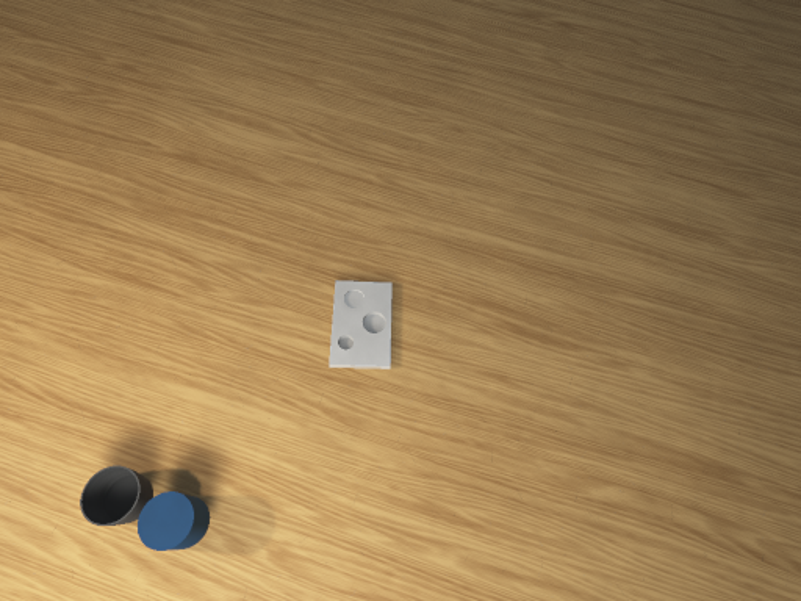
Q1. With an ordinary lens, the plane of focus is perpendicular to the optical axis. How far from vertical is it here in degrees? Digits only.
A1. 64

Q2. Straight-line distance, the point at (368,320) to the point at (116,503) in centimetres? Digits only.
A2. 27.9

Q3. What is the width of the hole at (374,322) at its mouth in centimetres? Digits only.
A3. 2.5

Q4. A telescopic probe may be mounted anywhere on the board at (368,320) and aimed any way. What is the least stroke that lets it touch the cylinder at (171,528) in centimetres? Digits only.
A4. 16.3

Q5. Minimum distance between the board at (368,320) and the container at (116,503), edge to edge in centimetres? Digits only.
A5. 18.6

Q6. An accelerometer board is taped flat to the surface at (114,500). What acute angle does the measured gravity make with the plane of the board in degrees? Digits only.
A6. 89

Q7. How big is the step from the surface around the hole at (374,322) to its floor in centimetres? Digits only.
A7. 0.7

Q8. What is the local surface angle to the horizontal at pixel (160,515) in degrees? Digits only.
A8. 0

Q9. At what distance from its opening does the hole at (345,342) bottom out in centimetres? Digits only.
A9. 0.7

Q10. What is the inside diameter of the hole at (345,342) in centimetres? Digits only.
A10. 1.6

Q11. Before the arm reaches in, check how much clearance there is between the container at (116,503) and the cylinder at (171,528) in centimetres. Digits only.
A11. 1.1

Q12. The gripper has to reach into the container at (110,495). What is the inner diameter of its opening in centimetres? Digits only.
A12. 4.3

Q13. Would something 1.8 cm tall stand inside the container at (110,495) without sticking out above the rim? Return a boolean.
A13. true

